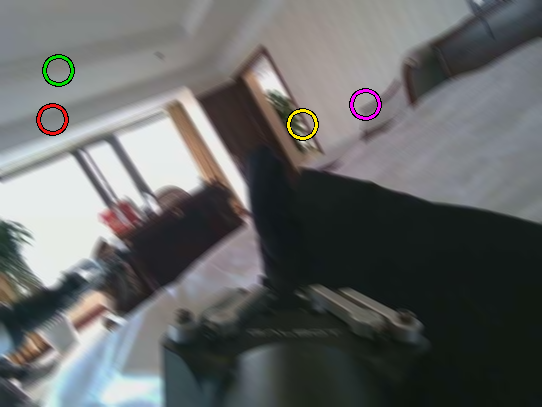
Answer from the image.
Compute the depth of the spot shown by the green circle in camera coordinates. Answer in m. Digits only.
3.26
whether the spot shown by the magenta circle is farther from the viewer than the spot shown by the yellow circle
No
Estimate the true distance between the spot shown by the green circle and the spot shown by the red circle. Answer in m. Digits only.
0.85
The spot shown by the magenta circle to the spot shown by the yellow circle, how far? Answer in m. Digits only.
1.36
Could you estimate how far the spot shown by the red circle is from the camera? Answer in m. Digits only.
3.90
